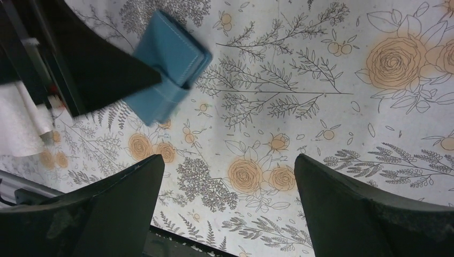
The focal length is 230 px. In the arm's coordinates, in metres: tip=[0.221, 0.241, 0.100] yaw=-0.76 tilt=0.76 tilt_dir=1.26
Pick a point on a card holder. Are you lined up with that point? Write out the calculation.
Card holder: pixel (169, 50)
Going straight down, the gripper lands at: (265, 130)
Error right in the picture ≈ -0.094 m
Error up in the picture ≈ 0.080 m
Picture right, in the arm's axes = (cos(yaw), sin(yaw)) = (cos(-0.76), sin(-0.76)) = (0.725, -0.689)
Picture up, in the arm's axes = (-sin(yaw), cos(yaw)) = (0.689, 0.725)
Move = error right × picture right + error up × picture up = -0.094 × (0.725, -0.689) + 0.080 × (0.689, 0.725) = (-0.013, 0.123) m
New position = tip + move = (0.221, 0.241) + (-0.013, 0.123) = (0.208, 0.364) m
Length of the move = √((-0.013)² + 0.123²) = 0.124 m
Lined up (within 0.02 m)? 0.124 ≥ 0.02, so no
